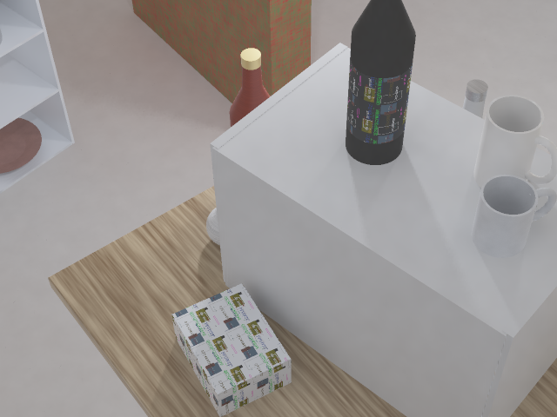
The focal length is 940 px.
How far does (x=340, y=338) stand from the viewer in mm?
1326

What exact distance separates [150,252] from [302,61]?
1.439 m

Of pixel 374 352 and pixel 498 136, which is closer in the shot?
pixel 498 136

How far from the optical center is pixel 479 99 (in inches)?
52.65

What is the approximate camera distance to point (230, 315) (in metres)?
1.369

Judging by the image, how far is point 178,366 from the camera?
139.1 centimetres

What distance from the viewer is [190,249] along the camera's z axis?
1535mm

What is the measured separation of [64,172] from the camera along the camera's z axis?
9.633 feet

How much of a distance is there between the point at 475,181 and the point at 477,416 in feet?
0.989

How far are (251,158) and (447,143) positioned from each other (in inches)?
10.31

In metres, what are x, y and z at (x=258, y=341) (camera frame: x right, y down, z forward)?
(-0.029, 0.191, 1.339)

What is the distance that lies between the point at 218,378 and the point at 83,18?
95.34 inches

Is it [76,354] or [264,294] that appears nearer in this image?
[264,294]

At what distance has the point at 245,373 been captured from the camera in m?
1.305

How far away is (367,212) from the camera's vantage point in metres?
1.174

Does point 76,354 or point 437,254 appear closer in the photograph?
point 437,254

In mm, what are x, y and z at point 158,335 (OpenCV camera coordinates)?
(-182, 194, 1426)
